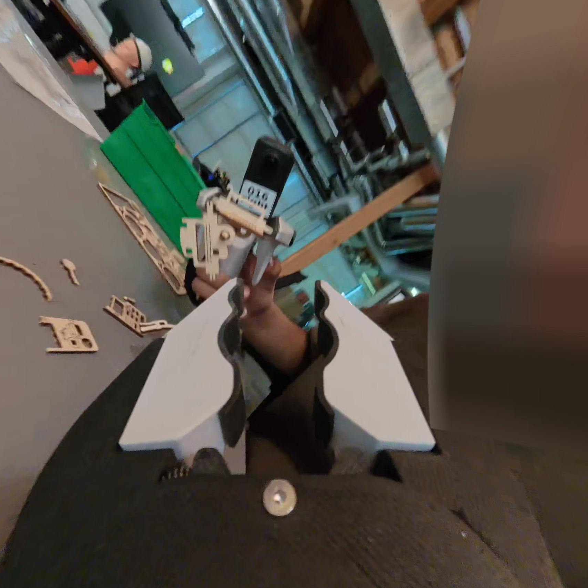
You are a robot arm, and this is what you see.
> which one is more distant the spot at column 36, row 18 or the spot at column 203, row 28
The spot at column 203, row 28
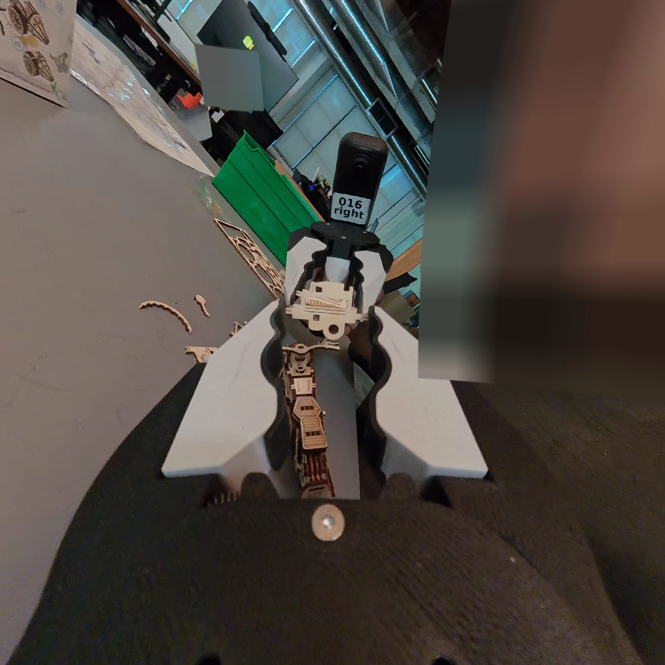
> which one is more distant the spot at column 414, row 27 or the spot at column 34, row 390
The spot at column 414, row 27
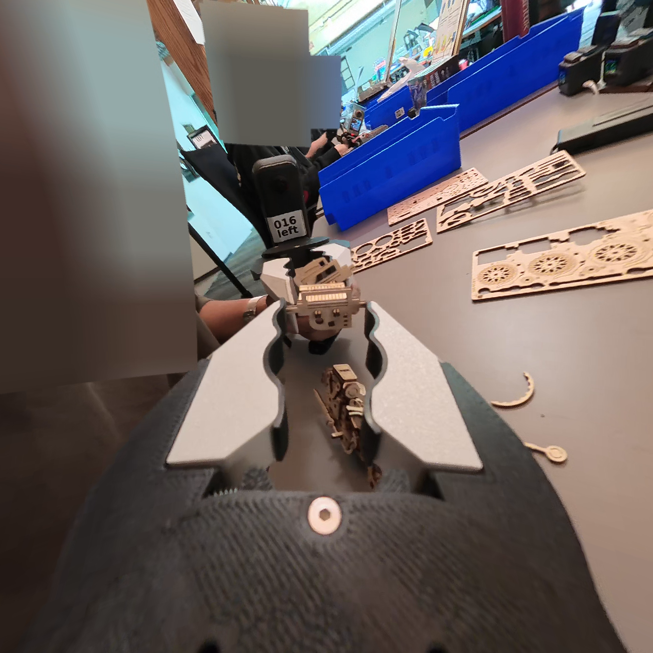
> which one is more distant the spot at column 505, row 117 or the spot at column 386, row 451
The spot at column 505, row 117
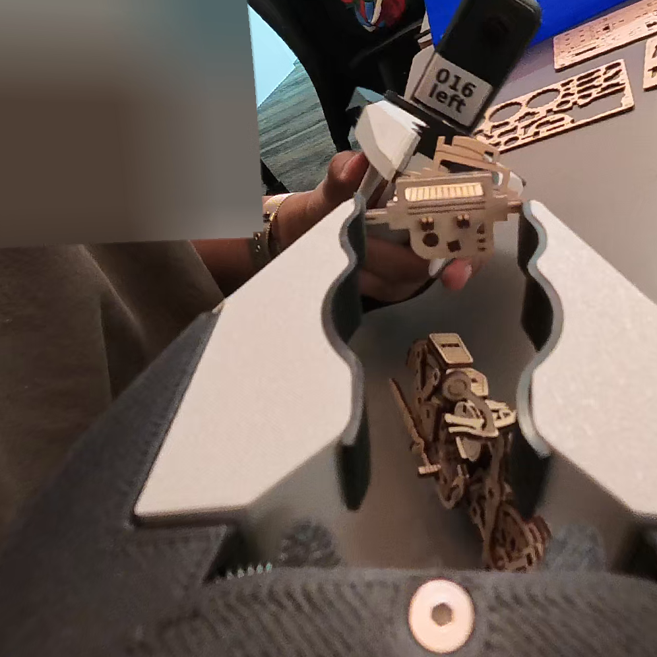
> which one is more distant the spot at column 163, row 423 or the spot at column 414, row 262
The spot at column 414, row 262
